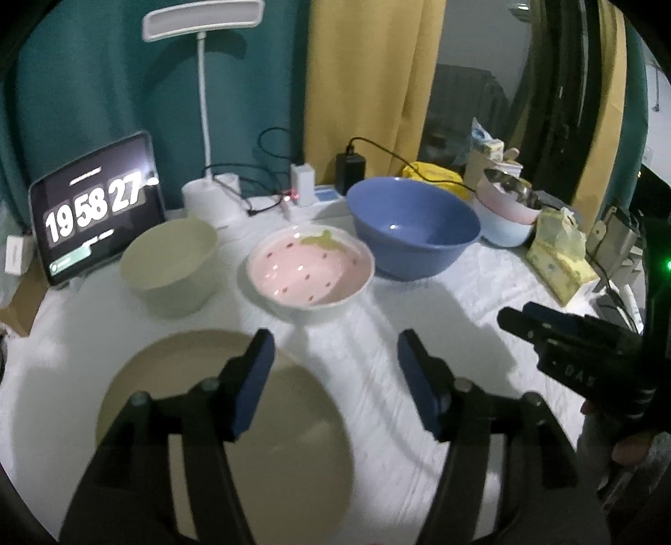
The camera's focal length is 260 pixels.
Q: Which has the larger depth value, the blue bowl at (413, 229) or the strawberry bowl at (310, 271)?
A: The blue bowl
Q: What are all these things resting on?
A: They're on a table covered with a white, slightly wrinkled cloth.
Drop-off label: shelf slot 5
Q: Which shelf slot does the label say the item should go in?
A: The label says it should go in shelf slot 5.
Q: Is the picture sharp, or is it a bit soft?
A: It's a bit soft and grainy, though the main objects are still easy to make out.
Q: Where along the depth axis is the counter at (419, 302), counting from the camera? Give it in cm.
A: 28 cm
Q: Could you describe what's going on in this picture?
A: Two black robot grippers reach over a white-covered table holding several bowls and a large round beige plate. A tablet showing a clock, a white desk lamp and some cables sit toward the back, with teal and yellow curtains behind them. On the right, another piece of black equipment and part of a person's hand can be seen.
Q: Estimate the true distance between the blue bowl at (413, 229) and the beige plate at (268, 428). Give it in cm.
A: 31 cm
